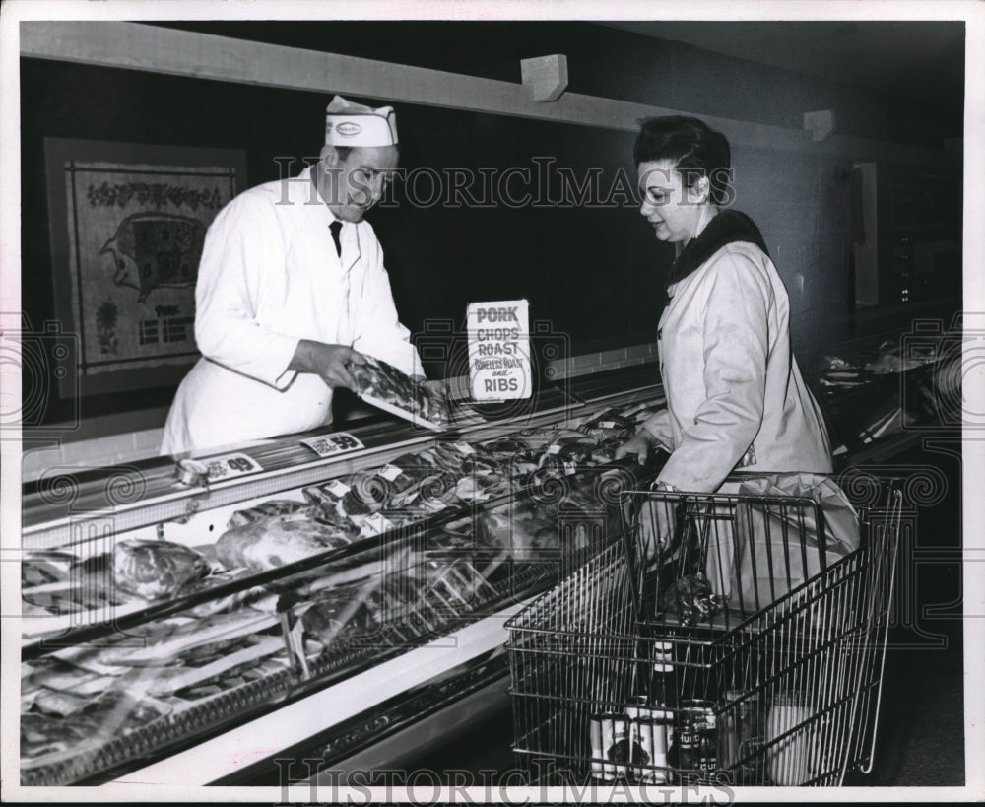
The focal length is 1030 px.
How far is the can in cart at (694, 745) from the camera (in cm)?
250.0
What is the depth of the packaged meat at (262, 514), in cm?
261.7
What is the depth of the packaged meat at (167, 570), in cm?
238.1
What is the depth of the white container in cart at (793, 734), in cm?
258.2
